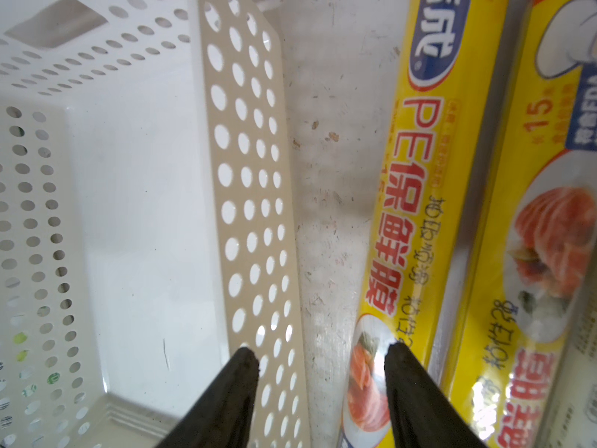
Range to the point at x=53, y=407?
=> about 249 millimetres
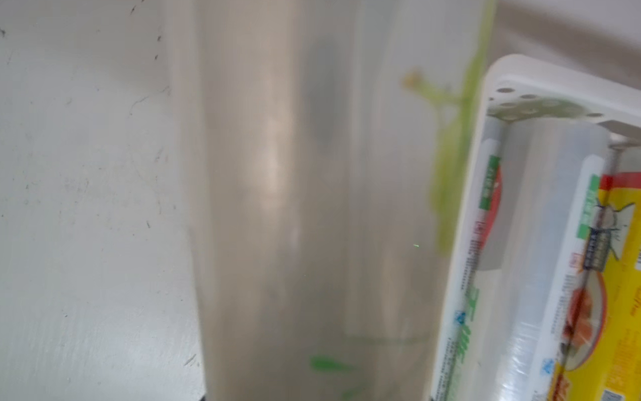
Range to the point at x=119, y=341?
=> about 214 millimetres
